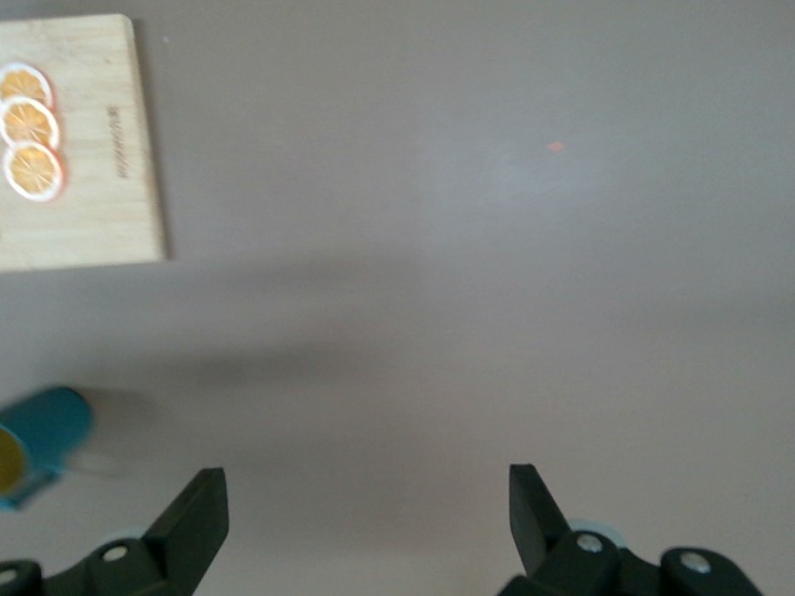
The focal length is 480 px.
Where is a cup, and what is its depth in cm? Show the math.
Pixel: (42, 427)
Edge pixels: (46, 389), (46, 486)
Span in pixels = 486 - 389 = 97 px
Physical span ≈ 9.9 cm
Distance from the camera = focal length × physical span / span in pixels = 480 × 9.9 / 97 = 49.0 cm
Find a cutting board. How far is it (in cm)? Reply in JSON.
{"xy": [103, 220], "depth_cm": 48.2}
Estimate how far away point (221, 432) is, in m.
0.530
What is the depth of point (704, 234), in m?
0.479
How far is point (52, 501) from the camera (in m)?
0.551
